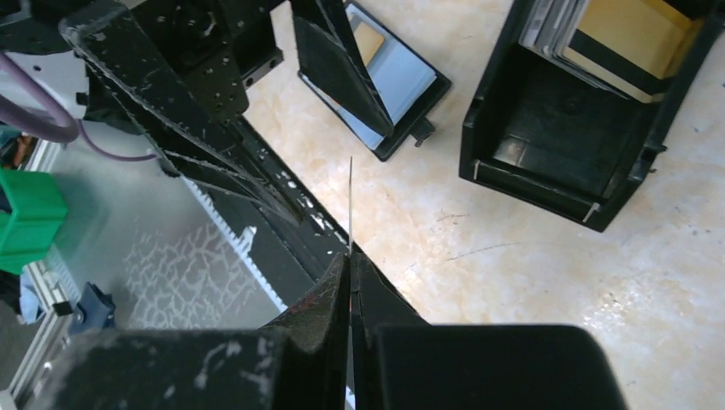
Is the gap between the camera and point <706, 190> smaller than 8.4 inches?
no
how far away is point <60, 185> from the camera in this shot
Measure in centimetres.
around 69.9 centimetres
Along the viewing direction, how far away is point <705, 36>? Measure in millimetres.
around 218 millimetres
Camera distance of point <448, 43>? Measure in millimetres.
around 359 millimetres
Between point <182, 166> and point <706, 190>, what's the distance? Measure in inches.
around 14.3 inches
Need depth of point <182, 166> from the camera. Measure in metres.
around 0.201 metres
